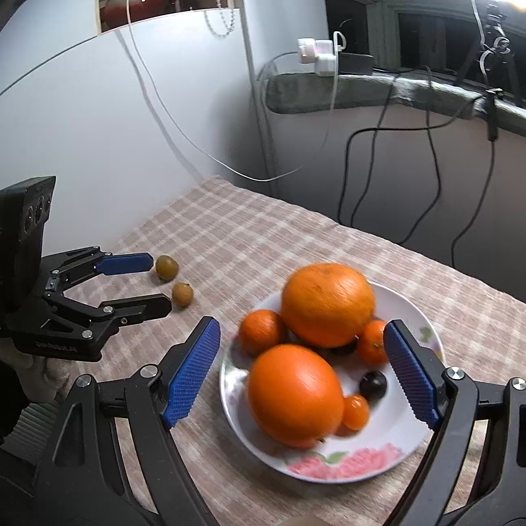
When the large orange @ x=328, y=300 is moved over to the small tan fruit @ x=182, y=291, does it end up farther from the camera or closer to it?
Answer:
Farther
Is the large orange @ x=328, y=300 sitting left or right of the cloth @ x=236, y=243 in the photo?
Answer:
Right
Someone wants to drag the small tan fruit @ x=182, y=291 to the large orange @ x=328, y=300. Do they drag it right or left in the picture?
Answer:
Right
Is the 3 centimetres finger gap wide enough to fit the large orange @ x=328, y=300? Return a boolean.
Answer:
False
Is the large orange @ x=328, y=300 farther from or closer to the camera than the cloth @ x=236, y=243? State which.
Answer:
Closer
